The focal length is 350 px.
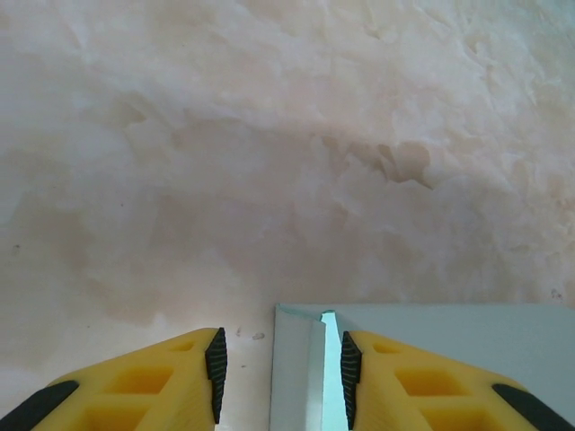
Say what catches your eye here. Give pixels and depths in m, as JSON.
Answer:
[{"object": "pale wall", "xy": [301, 376], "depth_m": 0.135}]

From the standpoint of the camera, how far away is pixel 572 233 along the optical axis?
0.889 feet

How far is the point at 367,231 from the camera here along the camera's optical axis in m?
0.189

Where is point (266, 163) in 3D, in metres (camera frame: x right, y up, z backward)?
(-0.007, 0.026, -0.168)

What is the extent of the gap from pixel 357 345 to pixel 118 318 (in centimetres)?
9.8

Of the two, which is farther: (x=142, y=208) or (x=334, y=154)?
(x=334, y=154)

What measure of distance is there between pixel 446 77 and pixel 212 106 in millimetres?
159

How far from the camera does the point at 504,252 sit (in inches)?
9.24

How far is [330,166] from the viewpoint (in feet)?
0.599

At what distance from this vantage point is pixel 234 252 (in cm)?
15.7

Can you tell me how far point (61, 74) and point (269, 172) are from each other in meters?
0.093

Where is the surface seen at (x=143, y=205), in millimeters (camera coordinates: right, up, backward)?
(-56, 5, -143)

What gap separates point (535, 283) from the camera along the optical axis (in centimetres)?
24.6

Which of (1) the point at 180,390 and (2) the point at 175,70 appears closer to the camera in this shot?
(1) the point at 180,390

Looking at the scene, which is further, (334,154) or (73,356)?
(334,154)

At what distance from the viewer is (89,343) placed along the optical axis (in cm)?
13.0

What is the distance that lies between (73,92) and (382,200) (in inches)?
6.06

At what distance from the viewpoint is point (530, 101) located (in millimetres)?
264
